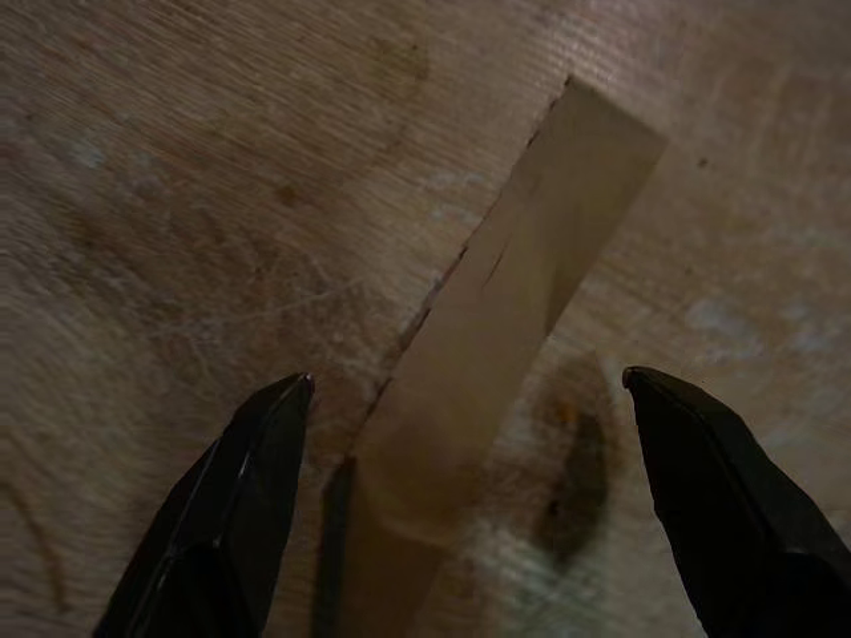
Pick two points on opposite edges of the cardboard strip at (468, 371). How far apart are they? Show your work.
Real size ~ 12.7 cm
Edge pixels: (341, 612), (610, 105)
Size in pixels = sqrt((610 - 341)**2 + (612 - 105)**2) = 574 px
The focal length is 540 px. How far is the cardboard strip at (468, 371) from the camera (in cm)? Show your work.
Distance from the camera = focal length * real size / size in pixels = 540 * 12.7 / 574 = 11.9 cm
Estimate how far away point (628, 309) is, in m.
0.120
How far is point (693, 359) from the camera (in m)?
0.119
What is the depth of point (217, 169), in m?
0.122
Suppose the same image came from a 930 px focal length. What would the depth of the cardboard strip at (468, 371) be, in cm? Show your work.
Distance from the camera = focal length * real size / size in pixels = 930 * 12.7 / 574 = 20.6 cm
